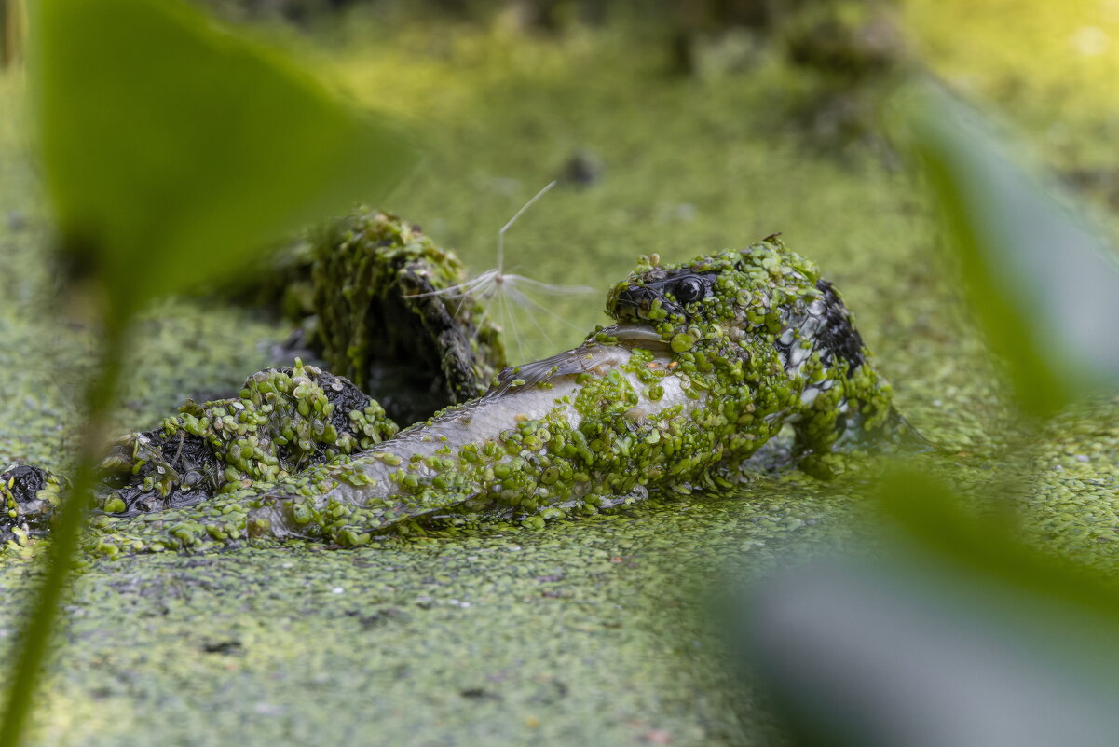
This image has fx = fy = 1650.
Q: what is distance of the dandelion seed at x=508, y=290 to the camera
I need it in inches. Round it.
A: 8
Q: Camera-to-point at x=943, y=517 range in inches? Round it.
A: 3
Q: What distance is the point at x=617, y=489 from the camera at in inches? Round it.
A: 8
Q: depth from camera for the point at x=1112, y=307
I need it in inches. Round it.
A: 3
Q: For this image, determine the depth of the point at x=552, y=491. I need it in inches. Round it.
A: 7
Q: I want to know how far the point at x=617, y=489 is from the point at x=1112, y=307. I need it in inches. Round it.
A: 4
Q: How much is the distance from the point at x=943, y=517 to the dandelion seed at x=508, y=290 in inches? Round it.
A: 5
